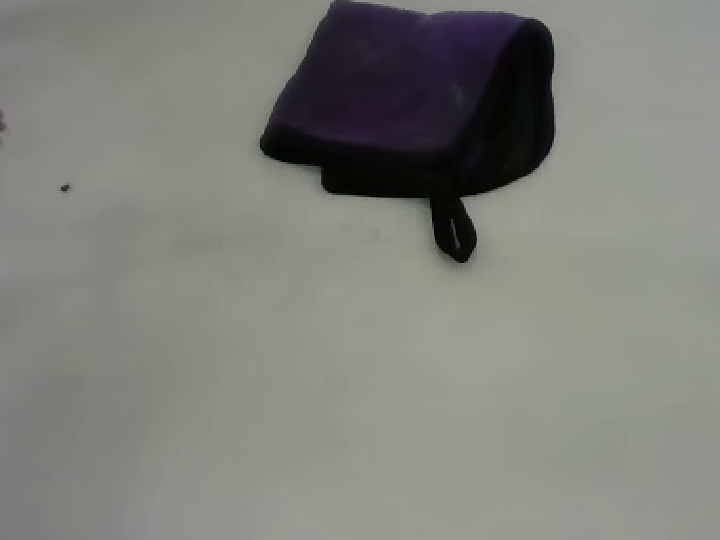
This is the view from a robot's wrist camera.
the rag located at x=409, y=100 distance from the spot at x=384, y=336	129mm.
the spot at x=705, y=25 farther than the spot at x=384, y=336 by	82mm.
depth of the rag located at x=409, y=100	581mm.
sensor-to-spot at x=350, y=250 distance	550mm.
